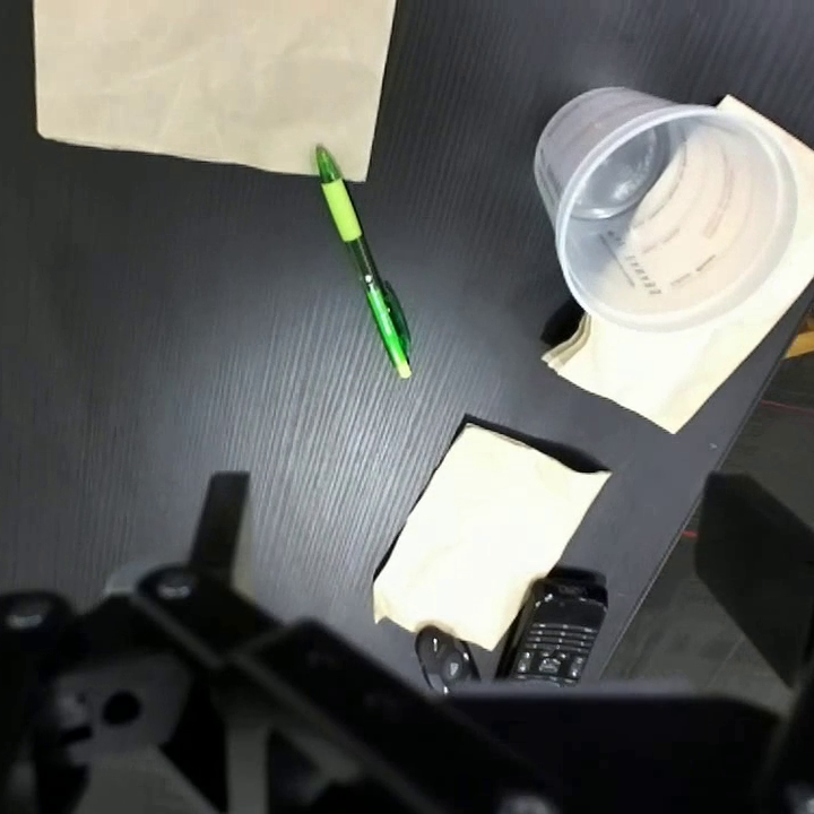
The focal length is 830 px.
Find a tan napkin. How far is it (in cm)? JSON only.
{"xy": [207, 78], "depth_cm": 40.7}
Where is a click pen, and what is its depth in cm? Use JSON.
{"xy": [361, 260], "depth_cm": 44.8}
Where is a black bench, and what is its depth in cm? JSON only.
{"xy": [130, 282], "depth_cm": 46.2}
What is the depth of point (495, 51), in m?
0.40
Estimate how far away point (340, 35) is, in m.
0.40
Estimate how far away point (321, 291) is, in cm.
46.4
